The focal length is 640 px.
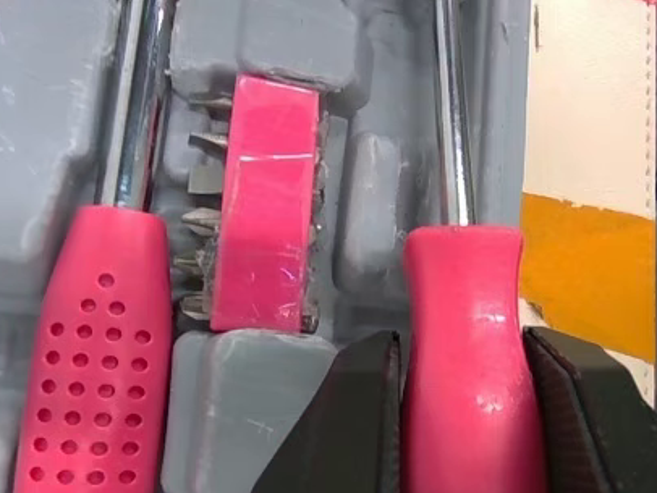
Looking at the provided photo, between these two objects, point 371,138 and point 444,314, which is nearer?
point 444,314

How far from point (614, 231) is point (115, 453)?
0.11m

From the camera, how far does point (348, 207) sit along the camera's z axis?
0.386 ft

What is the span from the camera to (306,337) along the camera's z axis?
4.28 inches

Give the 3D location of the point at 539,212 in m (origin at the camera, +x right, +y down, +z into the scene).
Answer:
(0.047, -0.008, 0.139)

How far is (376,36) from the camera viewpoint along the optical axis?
131 millimetres

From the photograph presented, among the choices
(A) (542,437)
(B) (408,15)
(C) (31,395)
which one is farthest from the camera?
(B) (408,15)

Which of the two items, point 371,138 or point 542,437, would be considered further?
point 371,138

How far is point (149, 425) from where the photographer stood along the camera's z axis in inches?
4.19

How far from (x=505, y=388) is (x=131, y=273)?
0.207 ft

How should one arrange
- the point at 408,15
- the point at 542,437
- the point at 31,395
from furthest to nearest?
the point at 408,15, the point at 31,395, the point at 542,437

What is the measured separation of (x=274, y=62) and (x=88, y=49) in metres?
0.03

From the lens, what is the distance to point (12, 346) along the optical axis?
4.37 inches

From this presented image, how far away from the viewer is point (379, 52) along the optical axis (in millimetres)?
130

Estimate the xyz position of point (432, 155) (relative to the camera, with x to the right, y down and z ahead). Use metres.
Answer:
(0.021, -0.018, 0.125)

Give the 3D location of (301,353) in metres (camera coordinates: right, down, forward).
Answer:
(-0.004, 0.018, 0.108)

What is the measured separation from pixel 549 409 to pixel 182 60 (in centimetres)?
8.7

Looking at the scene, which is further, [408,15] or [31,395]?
[408,15]

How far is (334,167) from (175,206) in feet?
0.10

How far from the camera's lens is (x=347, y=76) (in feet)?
0.40

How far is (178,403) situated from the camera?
0.11m

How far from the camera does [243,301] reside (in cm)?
10.9
